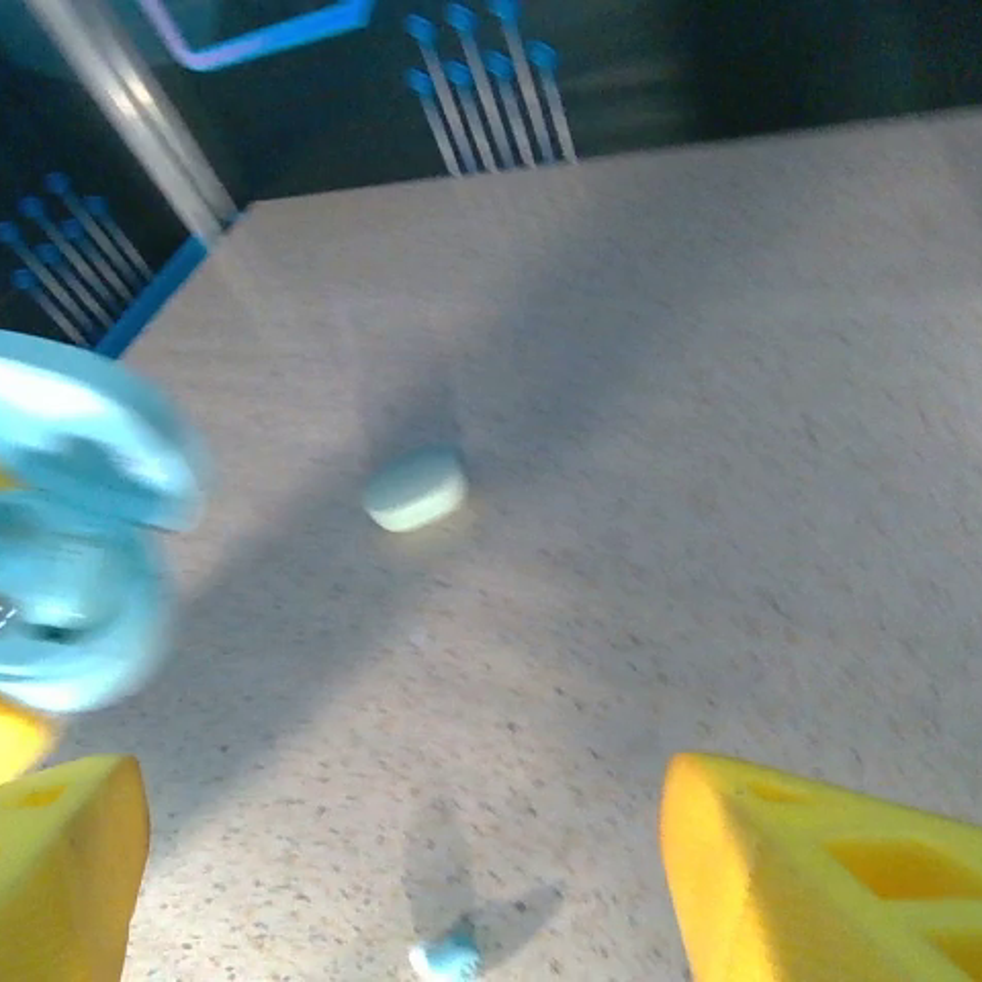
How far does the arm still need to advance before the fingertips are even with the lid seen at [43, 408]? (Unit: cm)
7.8 cm or so.
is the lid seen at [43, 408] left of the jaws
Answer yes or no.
yes
